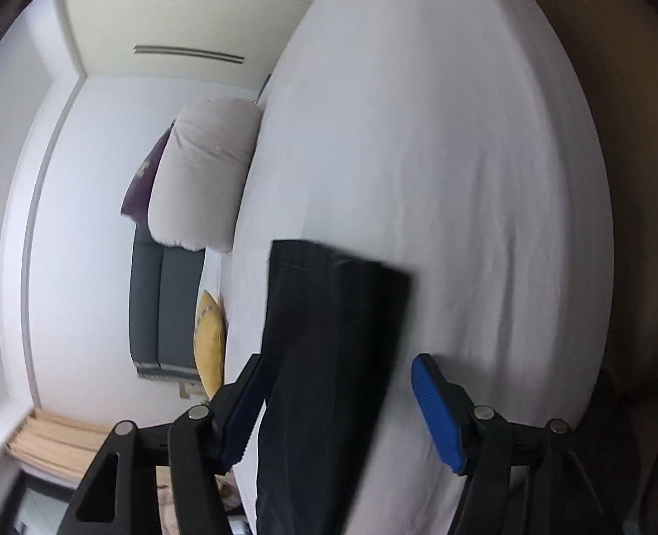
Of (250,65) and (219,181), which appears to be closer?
(219,181)

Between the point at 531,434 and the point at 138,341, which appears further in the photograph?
the point at 138,341

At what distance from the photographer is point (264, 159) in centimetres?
62.1

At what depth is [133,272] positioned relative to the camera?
1510 mm

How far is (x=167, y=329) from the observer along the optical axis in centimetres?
161.4

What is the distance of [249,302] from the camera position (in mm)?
574

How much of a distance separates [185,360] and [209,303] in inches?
35.56

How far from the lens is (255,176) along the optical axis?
2.273ft

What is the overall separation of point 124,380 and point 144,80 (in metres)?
2.273

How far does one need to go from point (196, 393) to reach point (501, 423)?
2.148 m

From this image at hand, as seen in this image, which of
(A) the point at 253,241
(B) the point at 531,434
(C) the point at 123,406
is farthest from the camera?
(C) the point at 123,406

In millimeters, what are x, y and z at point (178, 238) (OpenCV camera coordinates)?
(-499, -102, 822)

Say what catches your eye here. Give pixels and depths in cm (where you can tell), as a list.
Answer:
- bed [451,174]
- pant legs [332,333]
- grey headboard [165,305]: 161.0 cm

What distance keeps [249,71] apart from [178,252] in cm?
140.9

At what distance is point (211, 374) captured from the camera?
3.041 feet

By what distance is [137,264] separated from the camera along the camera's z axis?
1.522 m

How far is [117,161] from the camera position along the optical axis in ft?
4.705

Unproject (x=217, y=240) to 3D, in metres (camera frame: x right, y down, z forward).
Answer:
(-0.369, -0.093, 0.864)
